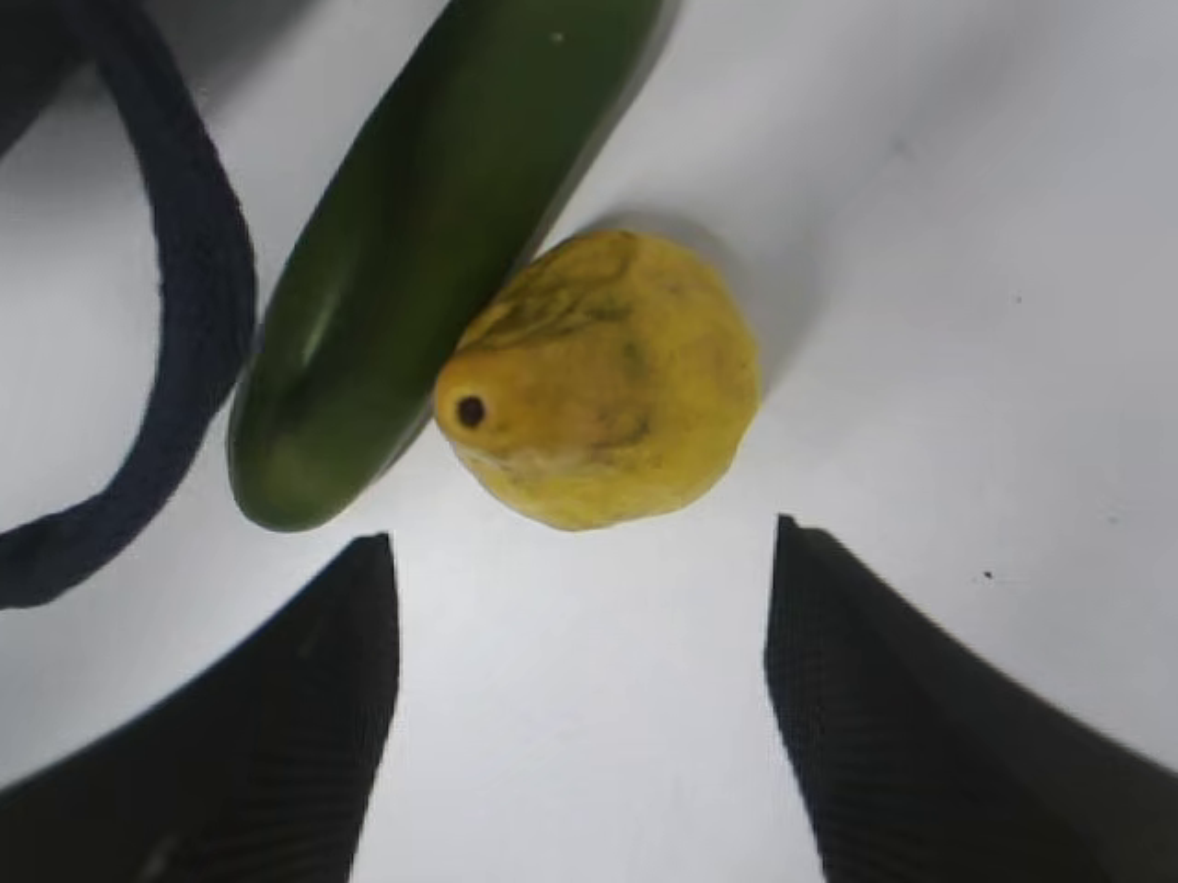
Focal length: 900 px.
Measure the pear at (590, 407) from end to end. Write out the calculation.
True span ≈ 7.0 cm
Opposite edges: (503, 502), (716, 271)
Apparent span = √((716 - 503)² + (502 - 271)²) = 314 px
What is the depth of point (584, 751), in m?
0.251
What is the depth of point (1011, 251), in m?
0.230
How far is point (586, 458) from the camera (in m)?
0.171
